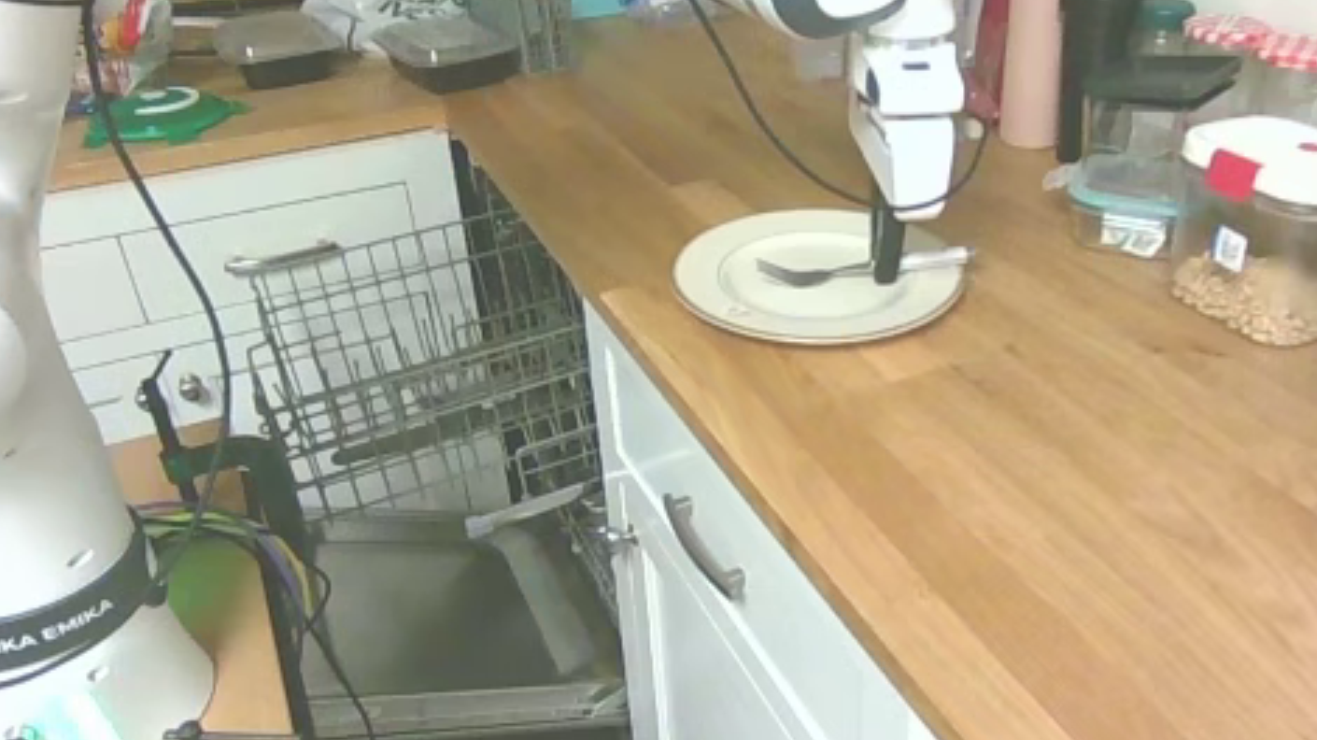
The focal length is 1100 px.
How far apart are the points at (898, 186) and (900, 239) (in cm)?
12.2
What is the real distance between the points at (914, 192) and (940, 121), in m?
0.055
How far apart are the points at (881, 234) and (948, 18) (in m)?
0.189
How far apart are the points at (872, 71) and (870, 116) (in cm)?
9.6
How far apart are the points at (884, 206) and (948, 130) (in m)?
0.117
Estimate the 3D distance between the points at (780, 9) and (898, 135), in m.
0.127
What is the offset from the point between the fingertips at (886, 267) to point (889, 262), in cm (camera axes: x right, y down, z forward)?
0.1, -0.4, -1.5
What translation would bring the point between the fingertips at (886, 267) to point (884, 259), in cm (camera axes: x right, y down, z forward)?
-0.4, -0.7, -1.8
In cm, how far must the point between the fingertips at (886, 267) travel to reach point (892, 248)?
2.9
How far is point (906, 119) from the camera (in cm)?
81.8
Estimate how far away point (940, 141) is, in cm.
81.8
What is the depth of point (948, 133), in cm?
81.8
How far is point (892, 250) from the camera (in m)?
0.950
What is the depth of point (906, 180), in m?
0.824
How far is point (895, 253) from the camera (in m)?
0.952
